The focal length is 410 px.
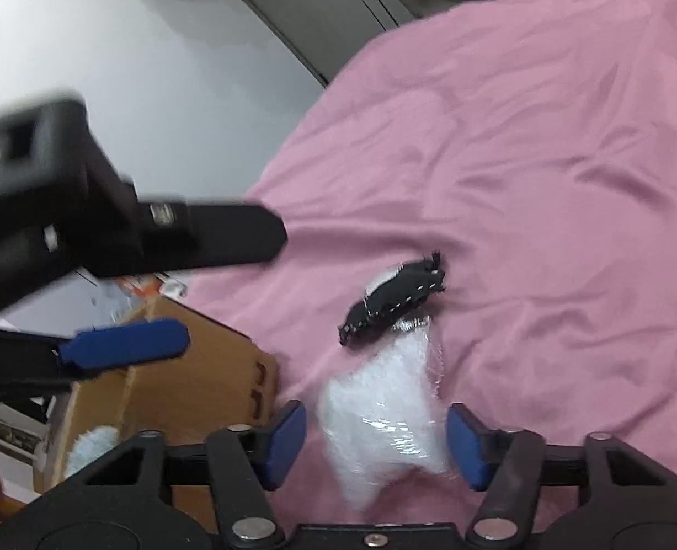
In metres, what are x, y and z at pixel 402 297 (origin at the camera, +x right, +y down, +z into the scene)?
(0.030, 0.010, 0.192)

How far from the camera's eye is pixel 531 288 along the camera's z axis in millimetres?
173

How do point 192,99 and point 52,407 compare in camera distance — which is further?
point 52,407

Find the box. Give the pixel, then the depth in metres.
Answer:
(200, 373), 0.215 metres

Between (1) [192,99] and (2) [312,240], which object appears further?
(1) [192,99]

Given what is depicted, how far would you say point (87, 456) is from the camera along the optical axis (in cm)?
20.6

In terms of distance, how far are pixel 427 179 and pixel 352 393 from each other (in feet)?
0.55

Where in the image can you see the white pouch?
[393,428]

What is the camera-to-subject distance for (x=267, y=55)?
1378 millimetres

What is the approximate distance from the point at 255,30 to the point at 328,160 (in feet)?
4.21

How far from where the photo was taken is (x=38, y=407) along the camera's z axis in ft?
7.82

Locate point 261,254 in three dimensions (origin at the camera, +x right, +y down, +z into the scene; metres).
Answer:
(-0.019, -0.005, 0.099)

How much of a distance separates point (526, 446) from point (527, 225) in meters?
0.14

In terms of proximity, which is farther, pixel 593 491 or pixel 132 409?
pixel 132 409

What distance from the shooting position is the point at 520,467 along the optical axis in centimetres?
7.0

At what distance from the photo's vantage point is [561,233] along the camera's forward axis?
7.02 inches

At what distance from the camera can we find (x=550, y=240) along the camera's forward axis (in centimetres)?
18.1

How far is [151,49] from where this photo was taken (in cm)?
113.1

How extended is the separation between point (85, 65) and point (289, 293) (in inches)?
50.01
